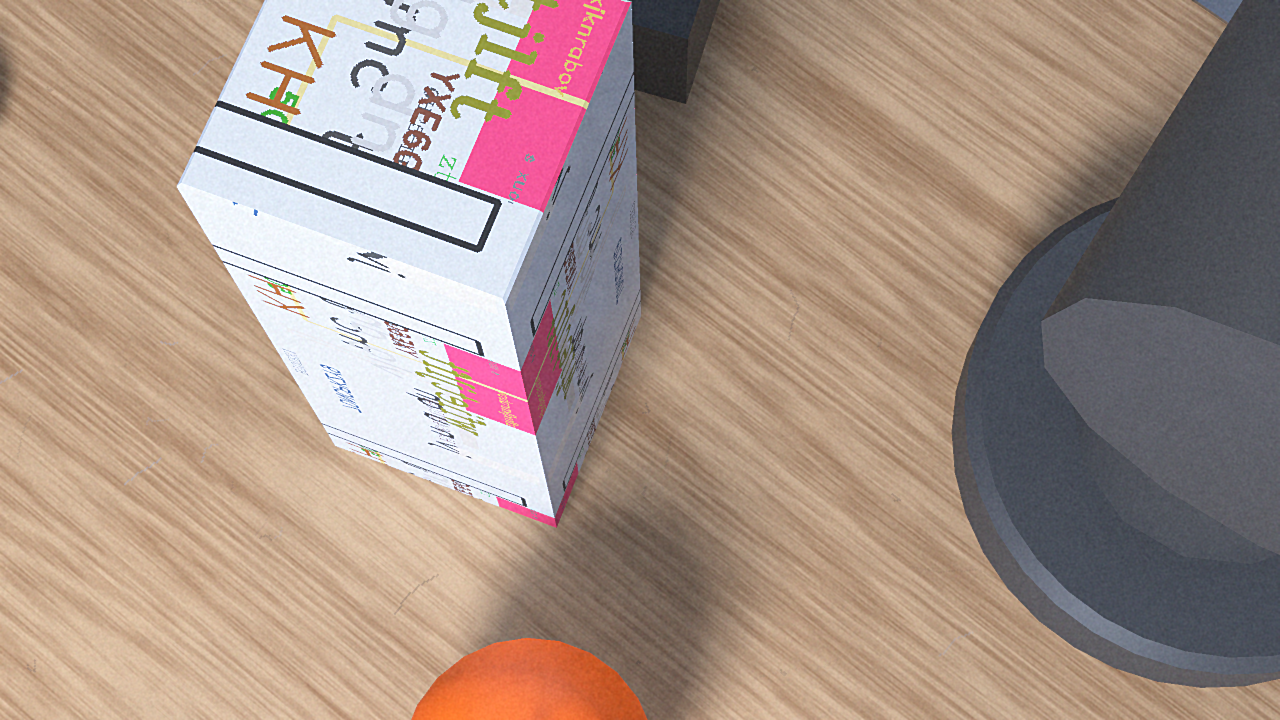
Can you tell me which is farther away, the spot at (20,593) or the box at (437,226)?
The spot at (20,593).
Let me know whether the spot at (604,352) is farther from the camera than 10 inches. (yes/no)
Yes.
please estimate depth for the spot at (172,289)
24.7 inches.
